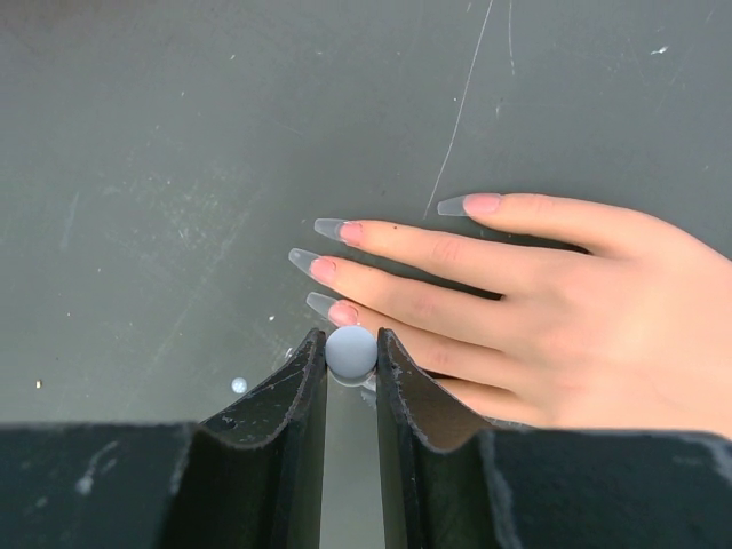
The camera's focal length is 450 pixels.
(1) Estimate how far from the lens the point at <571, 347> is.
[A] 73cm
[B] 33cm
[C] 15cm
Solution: [C]
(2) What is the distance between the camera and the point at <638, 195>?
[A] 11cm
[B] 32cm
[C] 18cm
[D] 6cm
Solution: [C]
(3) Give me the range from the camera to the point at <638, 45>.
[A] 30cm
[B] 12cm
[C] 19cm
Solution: [C]
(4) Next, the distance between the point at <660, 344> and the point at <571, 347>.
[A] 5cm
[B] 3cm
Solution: [B]
